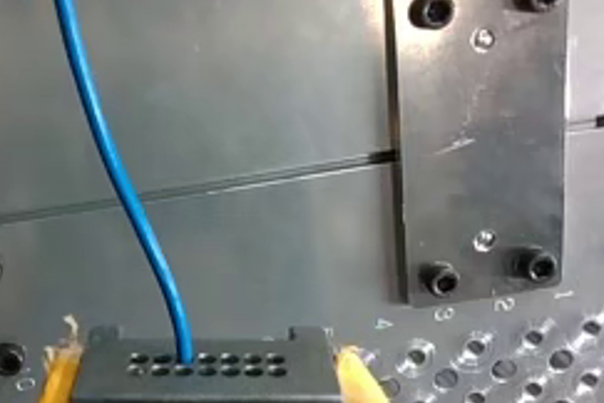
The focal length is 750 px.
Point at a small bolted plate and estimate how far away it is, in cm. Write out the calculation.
Pixel: (478, 130)
Edge pixels: (393, 130), (562, 130)
Apparent span = 562 − 393 = 169 px
Physical span ≈ 5.0 cm
Depth = focal length × physical span ÷ apparent span = 750 × 5.0 ÷ 169 = 22.2 cm
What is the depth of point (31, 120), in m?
0.22
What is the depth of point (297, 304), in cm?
24.2
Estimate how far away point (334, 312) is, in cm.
24.4
